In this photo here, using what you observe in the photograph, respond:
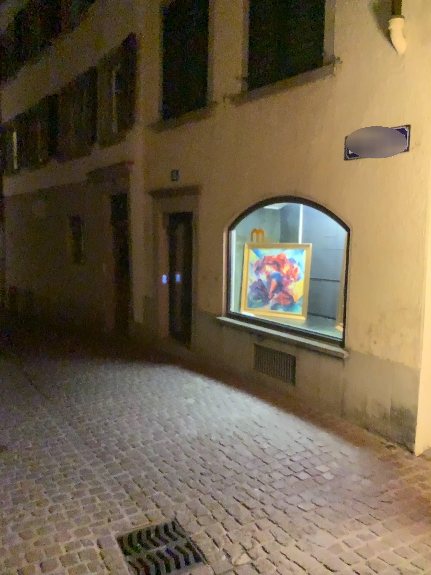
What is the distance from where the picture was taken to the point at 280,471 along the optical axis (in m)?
3.53

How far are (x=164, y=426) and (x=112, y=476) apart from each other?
0.92 m

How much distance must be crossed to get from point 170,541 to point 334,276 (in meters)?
2.97

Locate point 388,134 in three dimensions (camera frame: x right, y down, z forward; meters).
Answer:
(1.43, -1.21, 3.98)

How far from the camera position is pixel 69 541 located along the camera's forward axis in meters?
2.76

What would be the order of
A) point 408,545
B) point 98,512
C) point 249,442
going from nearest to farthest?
point 408,545
point 98,512
point 249,442

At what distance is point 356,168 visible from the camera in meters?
4.27

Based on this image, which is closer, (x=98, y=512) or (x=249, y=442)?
(x=98, y=512)

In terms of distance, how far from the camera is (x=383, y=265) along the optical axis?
409cm

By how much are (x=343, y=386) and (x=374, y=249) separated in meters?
1.31

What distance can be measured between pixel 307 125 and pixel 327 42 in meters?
0.76

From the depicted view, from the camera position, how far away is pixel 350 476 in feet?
11.3

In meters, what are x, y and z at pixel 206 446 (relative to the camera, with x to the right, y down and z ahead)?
(-0.07, 1.36, 3.95)

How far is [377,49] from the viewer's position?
4.07m

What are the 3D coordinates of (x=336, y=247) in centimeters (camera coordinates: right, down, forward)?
(122, -34, 482)

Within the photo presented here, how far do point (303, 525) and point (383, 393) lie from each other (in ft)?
5.36

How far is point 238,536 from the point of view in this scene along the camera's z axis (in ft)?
9.16

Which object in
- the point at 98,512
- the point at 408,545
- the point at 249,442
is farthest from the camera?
the point at 249,442

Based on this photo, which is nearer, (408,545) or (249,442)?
(408,545)

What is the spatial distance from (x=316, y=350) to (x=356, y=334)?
0.55m

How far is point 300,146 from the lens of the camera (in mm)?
4832

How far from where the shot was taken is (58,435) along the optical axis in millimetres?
4191
